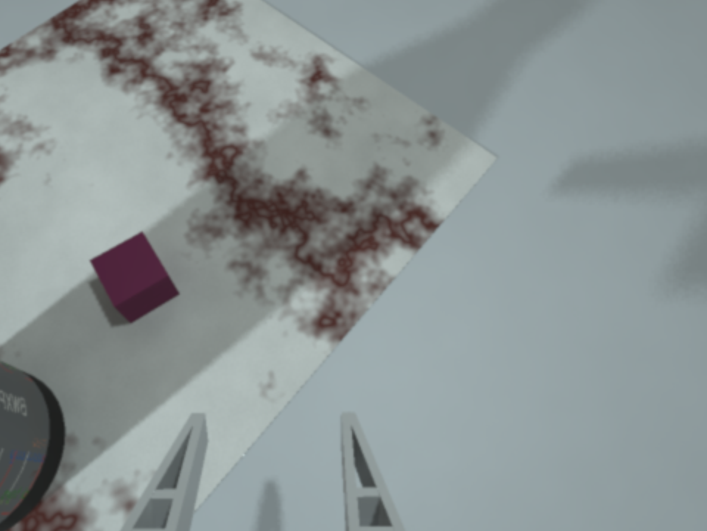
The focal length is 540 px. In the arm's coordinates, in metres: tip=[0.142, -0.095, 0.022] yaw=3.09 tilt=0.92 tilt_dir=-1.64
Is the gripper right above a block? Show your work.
Block: at (134, 278)
Going straight down, the gripper lands at: (283, 451)
Offset right in the image ≈ -0.059 m
Offset up in the image ≈ 0.061 m
Image right, in the arm's axes = (cos(yaw), sin(yaw)) = (cos(3.09), sin(3.09)) = (-0.999, 0.052)
Image up, in the arm's axes = (-sin(yaw), cos(yaw)) = (-0.052, -0.999)
Move = offset right × image right + offset up × image up = -0.059 × (-0.999, 0.052) + 0.061 × (-0.052, -0.999) = (0.056, -0.064) m
New position = tip + move = (0.142, -0.095) + (0.056, -0.064) = (0.198, -0.159) m
Length of the move = √(0.056² + (-0.064)²) = 0.085 m
Lined up (within 0.02 m)? 0.085 ≥ 0.02, so no
